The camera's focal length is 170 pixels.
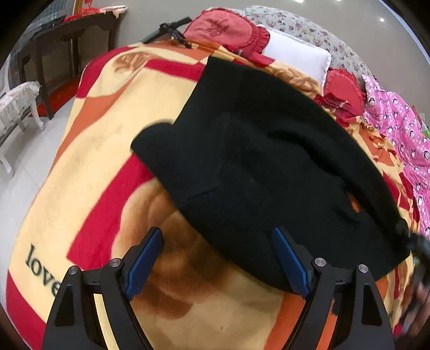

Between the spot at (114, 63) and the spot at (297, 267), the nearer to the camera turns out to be the spot at (297, 267).
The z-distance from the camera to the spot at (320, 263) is 6.9 centimeters.
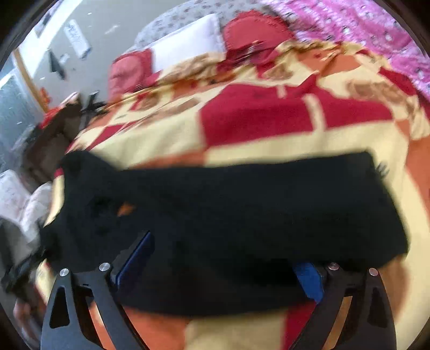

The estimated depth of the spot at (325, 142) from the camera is 14.2 centimeters.
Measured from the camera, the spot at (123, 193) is 17.9 centimeters away.
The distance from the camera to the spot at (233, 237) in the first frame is 11.2 centimeters.
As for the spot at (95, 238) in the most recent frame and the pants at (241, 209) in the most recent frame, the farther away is the spot at (95, 238) in the most recent frame.
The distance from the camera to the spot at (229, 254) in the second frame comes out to 11.5 centimeters.
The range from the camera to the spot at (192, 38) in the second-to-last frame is 53.3 centimeters.
